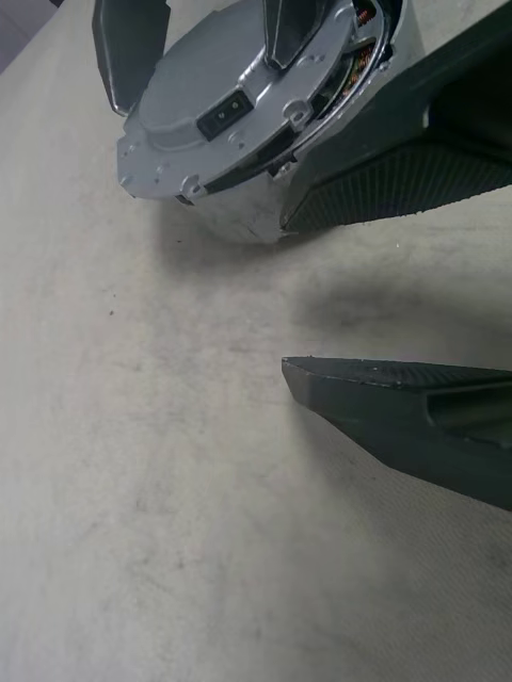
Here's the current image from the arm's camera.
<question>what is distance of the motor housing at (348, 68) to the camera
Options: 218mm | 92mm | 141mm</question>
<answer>92mm</answer>
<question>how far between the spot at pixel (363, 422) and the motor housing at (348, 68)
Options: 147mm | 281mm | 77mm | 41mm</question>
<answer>77mm</answer>
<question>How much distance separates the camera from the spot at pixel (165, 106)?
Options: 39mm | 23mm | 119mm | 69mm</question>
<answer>119mm</answer>
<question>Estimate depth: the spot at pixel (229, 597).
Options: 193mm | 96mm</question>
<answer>96mm</answer>
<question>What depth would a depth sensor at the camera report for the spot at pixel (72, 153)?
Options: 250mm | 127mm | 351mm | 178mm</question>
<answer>250mm</answer>
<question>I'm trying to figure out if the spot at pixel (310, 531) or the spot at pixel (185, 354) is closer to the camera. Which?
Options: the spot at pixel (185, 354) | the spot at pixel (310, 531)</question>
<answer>the spot at pixel (310, 531)</answer>
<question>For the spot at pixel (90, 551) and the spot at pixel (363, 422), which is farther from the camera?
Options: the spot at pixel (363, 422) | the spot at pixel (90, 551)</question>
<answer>the spot at pixel (90, 551)</answer>
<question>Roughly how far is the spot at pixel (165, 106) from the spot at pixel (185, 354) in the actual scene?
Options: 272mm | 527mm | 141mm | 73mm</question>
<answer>73mm</answer>
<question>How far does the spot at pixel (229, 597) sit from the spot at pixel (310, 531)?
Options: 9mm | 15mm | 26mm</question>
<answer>26mm</answer>
